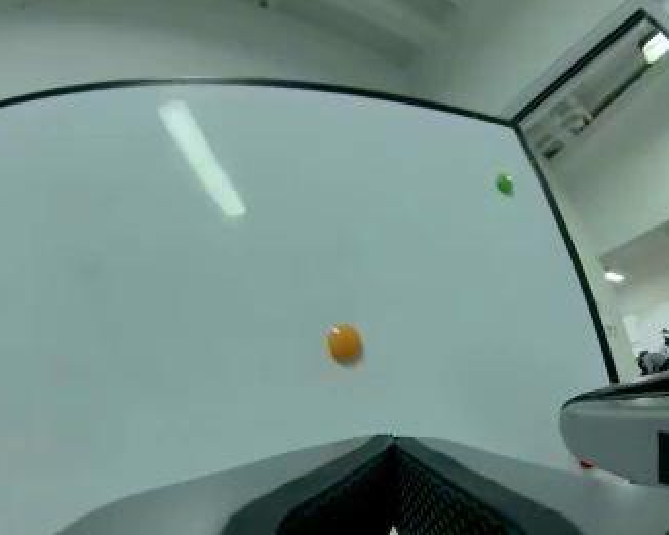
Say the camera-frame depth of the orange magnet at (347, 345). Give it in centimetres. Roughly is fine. 27
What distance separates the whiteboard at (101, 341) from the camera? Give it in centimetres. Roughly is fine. 24
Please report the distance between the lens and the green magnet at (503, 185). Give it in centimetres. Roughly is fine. 40
